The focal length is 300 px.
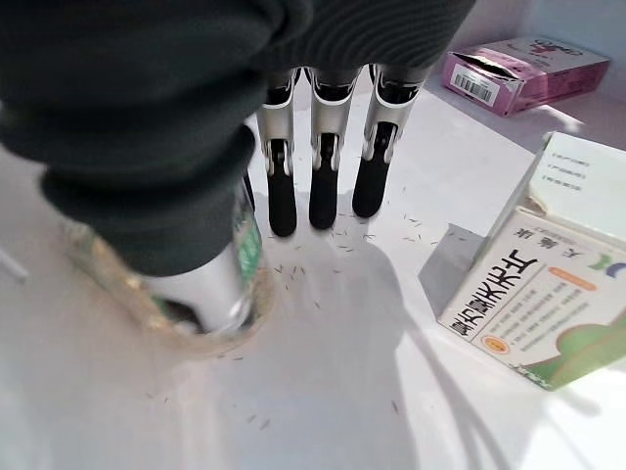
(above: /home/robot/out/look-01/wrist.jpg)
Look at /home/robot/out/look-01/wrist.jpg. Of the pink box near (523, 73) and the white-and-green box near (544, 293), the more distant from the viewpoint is the pink box.
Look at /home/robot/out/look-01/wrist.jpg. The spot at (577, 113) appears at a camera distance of 22 centimetres.
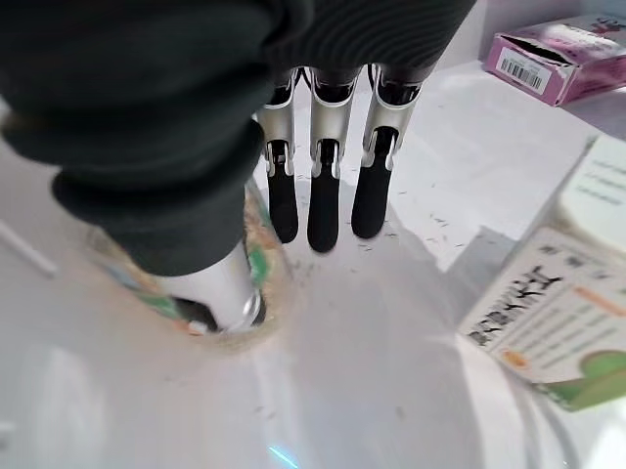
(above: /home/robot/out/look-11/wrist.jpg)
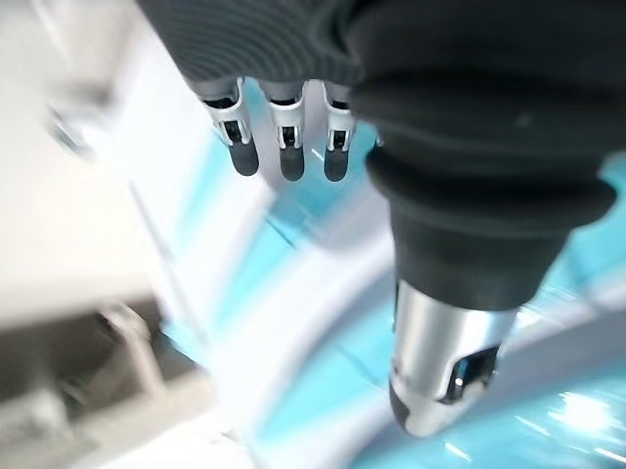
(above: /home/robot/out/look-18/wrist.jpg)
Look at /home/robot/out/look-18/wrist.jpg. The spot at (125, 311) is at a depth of 112 centimetres.
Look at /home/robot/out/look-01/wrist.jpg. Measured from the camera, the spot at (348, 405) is 10 centimetres away.
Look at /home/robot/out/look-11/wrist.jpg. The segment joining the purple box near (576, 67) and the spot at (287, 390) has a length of 24 centimetres.
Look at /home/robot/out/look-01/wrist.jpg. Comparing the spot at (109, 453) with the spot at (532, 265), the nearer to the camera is the spot at (532, 265).
